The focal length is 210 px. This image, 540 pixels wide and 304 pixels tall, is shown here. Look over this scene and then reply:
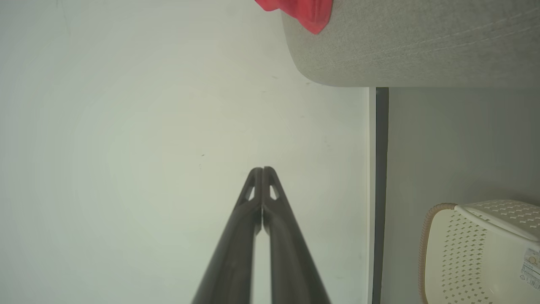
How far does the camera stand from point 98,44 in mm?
470

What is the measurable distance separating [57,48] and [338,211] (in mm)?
895

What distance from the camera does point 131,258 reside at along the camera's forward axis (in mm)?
644

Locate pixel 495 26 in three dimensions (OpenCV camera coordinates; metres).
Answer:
(0.118, -0.074, 0.100)

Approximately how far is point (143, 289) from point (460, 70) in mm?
915

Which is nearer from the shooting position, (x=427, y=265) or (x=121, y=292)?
(x=427, y=265)

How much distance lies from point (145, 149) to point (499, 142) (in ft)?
2.561

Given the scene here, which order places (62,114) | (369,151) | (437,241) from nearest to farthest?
1. (437,241)
2. (62,114)
3. (369,151)

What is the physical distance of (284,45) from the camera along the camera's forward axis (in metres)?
0.538

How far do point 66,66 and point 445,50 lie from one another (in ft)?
2.341

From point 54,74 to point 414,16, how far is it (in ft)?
2.342

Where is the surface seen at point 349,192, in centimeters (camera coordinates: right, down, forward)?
(26.9, 8.4, 70.3)

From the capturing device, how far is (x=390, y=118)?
59.9 centimetres

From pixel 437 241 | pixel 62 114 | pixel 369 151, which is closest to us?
pixel 437 241

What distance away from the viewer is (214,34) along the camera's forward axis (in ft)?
1.660

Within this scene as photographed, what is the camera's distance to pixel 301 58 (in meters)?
0.345

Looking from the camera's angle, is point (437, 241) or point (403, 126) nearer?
point (437, 241)

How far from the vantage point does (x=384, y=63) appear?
18.5cm

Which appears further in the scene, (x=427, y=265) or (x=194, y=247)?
(x=194, y=247)

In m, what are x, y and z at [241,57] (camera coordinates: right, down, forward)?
(-0.075, -0.285, 0.531)

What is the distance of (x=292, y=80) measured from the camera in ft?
1.860

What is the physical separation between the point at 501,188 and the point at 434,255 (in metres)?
0.176

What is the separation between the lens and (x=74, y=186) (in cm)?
55.4
